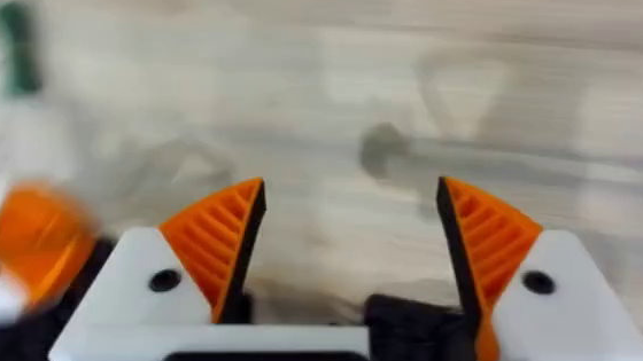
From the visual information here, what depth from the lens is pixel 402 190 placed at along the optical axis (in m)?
0.383

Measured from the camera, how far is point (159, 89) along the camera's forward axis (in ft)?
1.414

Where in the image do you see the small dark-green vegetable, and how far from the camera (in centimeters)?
[16,29], 45.7 centimeters

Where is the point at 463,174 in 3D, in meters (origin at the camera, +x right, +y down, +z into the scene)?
(0.125, -0.005, 0.363)

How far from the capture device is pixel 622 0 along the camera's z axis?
29.7 centimetres

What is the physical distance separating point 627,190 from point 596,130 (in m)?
0.056

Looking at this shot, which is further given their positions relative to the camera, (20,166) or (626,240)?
(20,166)

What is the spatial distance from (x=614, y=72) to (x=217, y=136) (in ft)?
1.151

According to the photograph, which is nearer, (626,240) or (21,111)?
(626,240)

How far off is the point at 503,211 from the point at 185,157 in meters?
0.357

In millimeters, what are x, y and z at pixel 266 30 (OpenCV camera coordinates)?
(-50, -138, 383)

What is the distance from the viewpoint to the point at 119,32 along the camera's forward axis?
1.408ft

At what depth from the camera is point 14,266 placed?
292mm

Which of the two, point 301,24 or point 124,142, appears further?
point 124,142

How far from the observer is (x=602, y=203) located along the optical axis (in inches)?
13.21

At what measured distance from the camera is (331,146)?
1.287 ft

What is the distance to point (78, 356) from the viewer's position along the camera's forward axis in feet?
0.334
